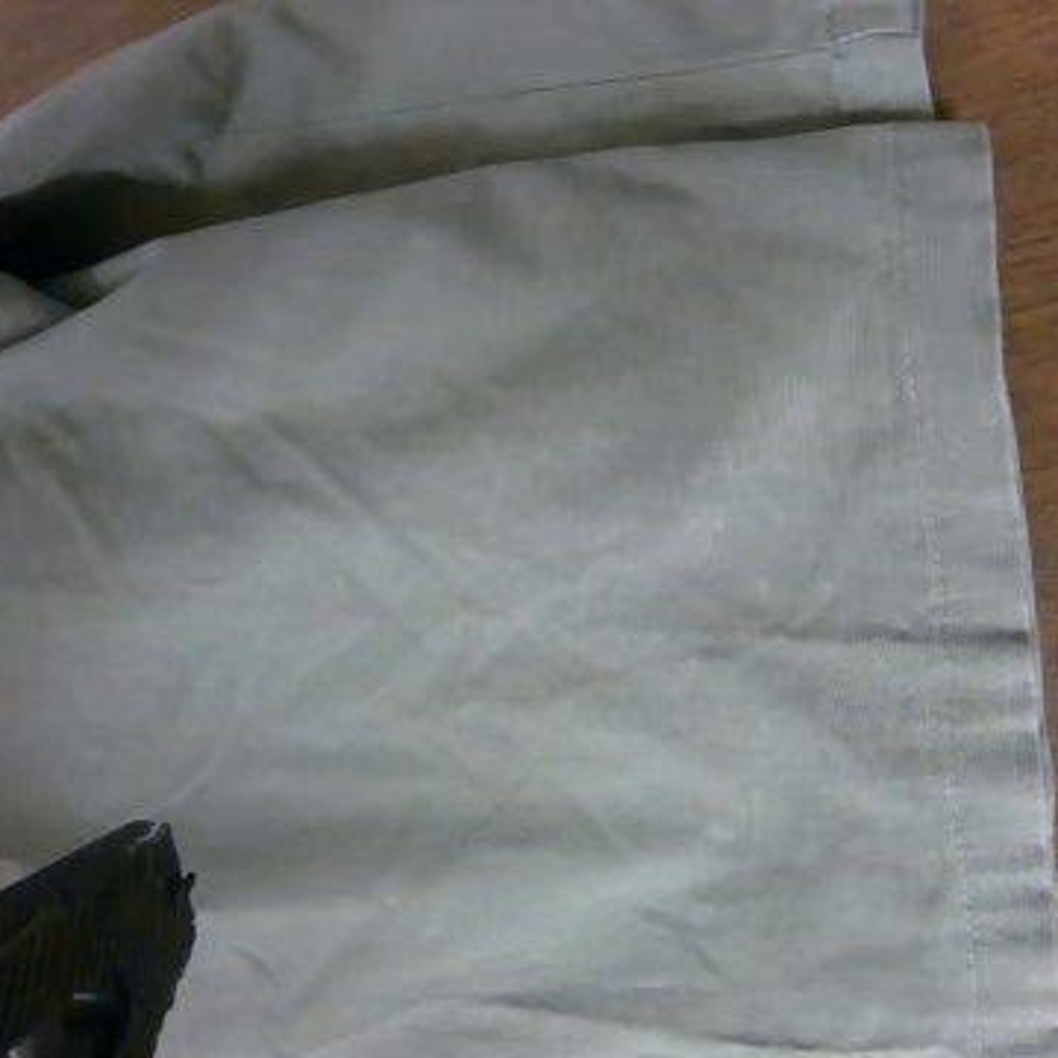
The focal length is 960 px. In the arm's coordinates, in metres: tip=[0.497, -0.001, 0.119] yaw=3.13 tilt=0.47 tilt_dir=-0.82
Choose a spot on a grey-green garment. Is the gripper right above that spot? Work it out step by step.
Grey-green garment: pixel (360, 480)
Going straight down, the gripper lands at: (820, 632)
Error right in the image: about -0.116 m
Error up in the image: about 0.033 m
Image right, in the arm's axes = (cos(yaw), sin(yaw)) = (cos(3.13), sin(3.13)) = (-1.000, 0.012)
Image up, in the arm's axes = (-sin(yaw), cos(yaw)) = (-0.012, -1.000)
Move = error right * image right + error up * image up = -0.116 * (-1.000, 0.012) + 0.033 * (-0.012, -1.000) = (0.116, -0.034) m
Goal = tip + move = (0.497, -0.001) + (0.116, -0.034) = (0.613, -0.035) m
Distance to move = sqrt(0.116^2 + (-0.034)^2) = 0.121 m
Lined up (within 0.02 m)? 0.121 >= 0.02, so no
